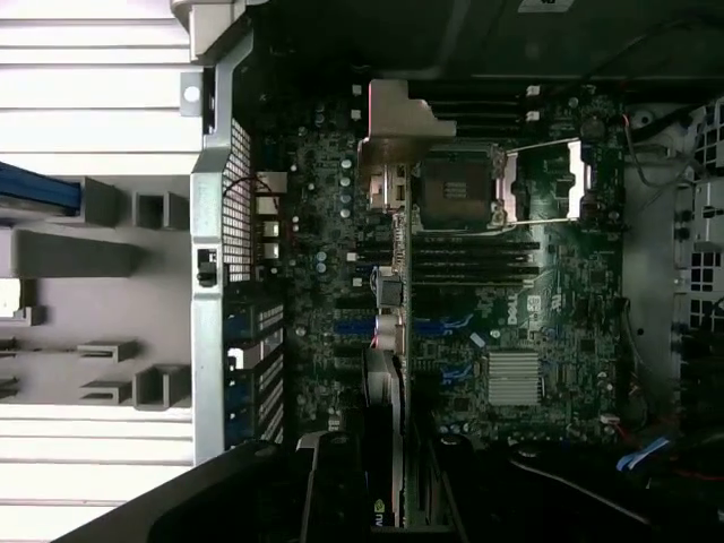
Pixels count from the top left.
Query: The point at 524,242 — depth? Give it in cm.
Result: 37.1 cm or so.
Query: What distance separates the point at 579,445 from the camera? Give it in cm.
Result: Around 37.7 cm.
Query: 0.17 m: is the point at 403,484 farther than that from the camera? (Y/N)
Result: N
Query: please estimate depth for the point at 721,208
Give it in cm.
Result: Maybe 29.0 cm.
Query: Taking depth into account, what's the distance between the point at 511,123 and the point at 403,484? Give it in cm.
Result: approx 32.5 cm
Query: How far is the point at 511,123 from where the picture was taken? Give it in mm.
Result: Maybe 369 mm.
